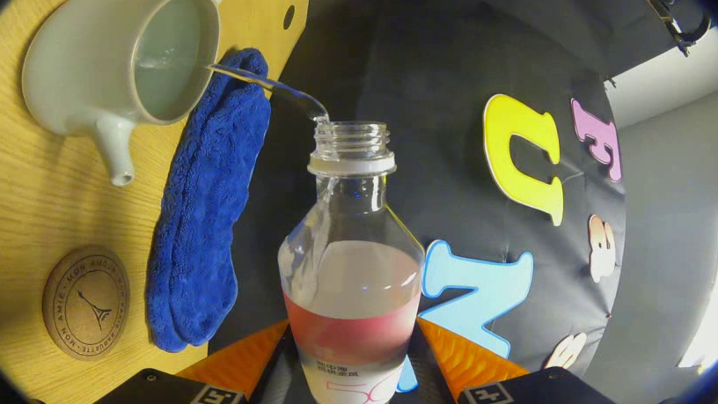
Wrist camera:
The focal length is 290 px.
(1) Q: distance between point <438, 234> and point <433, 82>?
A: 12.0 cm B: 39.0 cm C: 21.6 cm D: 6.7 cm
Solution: B: 39.0 cm
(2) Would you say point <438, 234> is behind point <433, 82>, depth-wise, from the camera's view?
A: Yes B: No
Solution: B: No
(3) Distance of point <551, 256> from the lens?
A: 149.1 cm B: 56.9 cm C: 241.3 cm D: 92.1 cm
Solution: B: 56.9 cm
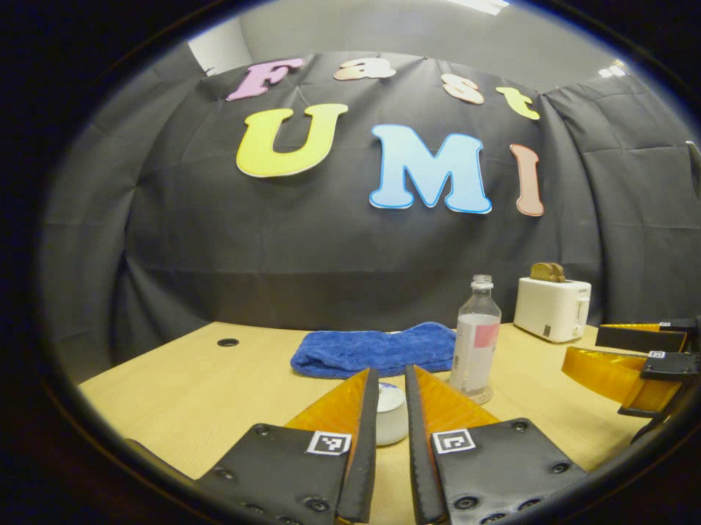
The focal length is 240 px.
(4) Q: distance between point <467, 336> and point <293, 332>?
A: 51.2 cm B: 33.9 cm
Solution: A: 51.2 cm
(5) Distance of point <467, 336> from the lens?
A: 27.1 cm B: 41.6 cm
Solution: A: 27.1 cm
